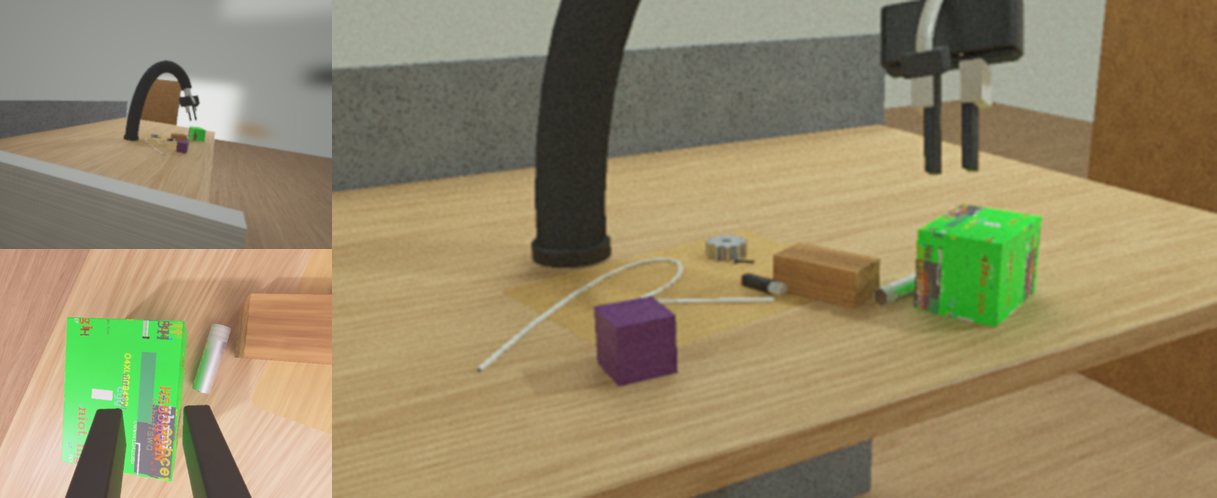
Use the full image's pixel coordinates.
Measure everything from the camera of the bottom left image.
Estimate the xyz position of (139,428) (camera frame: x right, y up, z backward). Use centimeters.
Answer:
(-1.9, -3.8, -14.5)

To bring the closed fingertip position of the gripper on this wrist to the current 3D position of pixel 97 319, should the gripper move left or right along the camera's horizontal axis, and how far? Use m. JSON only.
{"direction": "left", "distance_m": 0.043}

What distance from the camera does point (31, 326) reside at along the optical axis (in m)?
1.120

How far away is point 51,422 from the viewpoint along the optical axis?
24.5cm

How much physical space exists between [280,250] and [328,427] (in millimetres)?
170

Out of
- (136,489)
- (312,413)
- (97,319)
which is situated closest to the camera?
(97,319)

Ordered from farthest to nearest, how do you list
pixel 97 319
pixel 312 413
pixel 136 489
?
pixel 136 489 > pixel 312 413 > pixel 97 319

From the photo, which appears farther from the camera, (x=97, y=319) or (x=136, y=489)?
(x=136, y=489)

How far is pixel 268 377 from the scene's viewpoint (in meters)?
0.212

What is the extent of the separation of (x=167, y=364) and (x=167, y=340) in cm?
1.6

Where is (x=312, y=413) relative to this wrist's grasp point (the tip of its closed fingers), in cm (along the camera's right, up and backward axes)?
(14.2, -1.3, -11.3)

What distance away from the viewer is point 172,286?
218 millimetres

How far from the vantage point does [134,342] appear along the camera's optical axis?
0.142 metres

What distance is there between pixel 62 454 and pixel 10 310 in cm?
133.9

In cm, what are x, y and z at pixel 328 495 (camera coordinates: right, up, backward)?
(15.3, -11.5, -21.2)

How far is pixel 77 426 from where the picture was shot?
0.497 feet

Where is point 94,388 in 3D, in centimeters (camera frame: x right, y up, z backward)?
(-5.1, -1.1, -14.8)

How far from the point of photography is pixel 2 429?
118.5 centimetres

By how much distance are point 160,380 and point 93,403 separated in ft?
0.170

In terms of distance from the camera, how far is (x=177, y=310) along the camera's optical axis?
0.717 feet

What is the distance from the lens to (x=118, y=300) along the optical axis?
22.5 centimetres

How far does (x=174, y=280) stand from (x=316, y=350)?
0.139m

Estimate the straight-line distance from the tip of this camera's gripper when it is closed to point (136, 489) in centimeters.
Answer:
17.8
